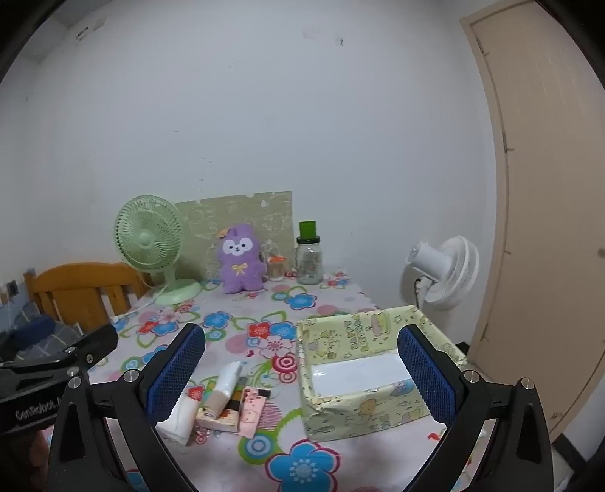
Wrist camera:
Where, right or left, would the white floor fan be in a top-bottom flipped copy of the picture?
right
To keep a napkin apart from the white floor fan, which side of the photo, left or right, should it be placed on?
left
